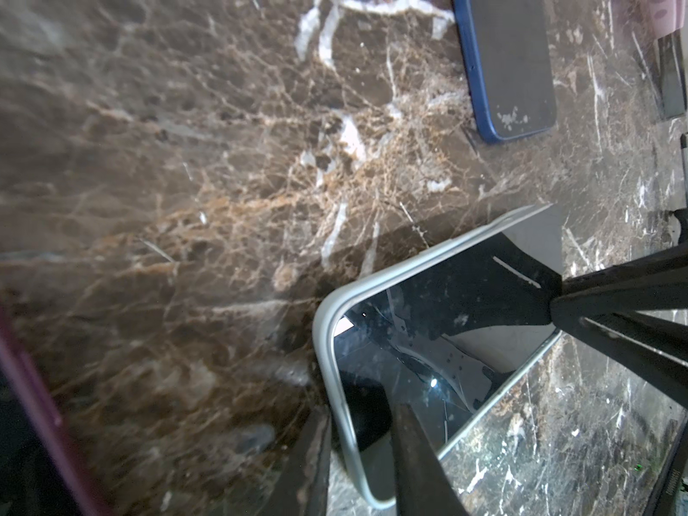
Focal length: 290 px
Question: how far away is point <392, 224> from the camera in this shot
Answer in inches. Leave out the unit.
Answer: 4.5

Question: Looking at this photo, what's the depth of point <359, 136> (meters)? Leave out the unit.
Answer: 0.109

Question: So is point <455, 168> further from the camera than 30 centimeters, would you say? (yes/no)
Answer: no

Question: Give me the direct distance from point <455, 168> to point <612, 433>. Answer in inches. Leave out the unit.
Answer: 9.8

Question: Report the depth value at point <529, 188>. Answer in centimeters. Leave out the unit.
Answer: 16.5

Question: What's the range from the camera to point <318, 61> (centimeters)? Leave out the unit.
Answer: 10.1

